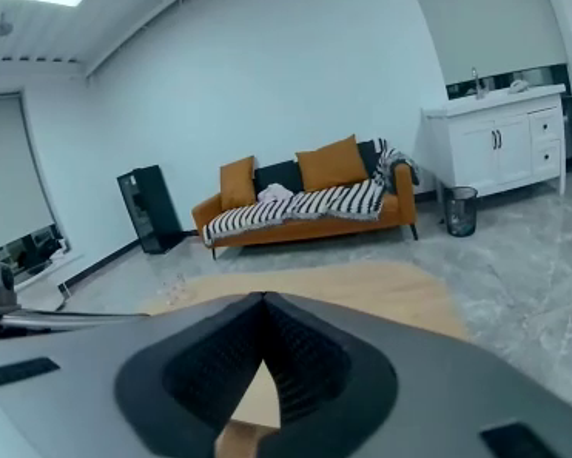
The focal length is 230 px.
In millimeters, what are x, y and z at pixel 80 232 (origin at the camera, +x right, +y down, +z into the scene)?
(-2634, 160, 2417)

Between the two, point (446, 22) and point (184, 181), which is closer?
point (446, 22)

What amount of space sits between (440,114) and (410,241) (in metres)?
0.877

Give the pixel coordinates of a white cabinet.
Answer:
[497, 150]

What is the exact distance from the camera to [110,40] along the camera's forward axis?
5.982 ft

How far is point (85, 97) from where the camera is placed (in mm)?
2239

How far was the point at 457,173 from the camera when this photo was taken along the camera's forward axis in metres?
1.357

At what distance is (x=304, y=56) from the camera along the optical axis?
164.0cm

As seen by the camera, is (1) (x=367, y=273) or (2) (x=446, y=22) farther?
(2) (x=446, y=22)

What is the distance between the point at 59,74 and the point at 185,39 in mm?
1974

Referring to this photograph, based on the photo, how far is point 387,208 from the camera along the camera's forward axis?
4.586 feet

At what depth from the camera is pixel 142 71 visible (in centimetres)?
204.9

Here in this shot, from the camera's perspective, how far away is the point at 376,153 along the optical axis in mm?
1798

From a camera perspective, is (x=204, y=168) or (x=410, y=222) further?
(x=204, y=168)

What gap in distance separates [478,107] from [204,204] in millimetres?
2194

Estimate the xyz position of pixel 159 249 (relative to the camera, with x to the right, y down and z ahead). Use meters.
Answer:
(-1.520, 0.287, 2.631)

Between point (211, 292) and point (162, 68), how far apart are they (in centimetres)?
255.2

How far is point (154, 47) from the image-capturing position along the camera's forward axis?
1877 mm
